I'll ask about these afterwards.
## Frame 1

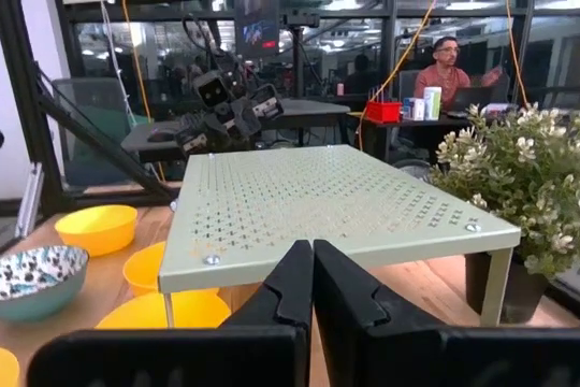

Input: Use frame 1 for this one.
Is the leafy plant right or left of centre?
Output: right
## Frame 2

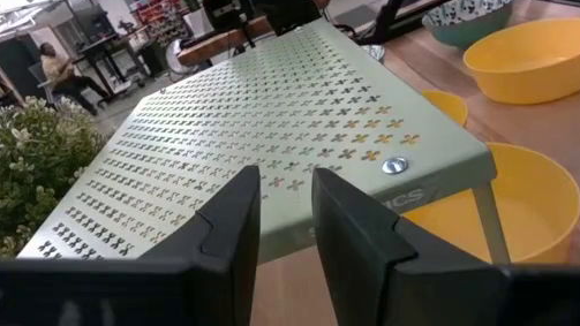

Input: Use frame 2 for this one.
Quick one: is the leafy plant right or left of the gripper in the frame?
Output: left
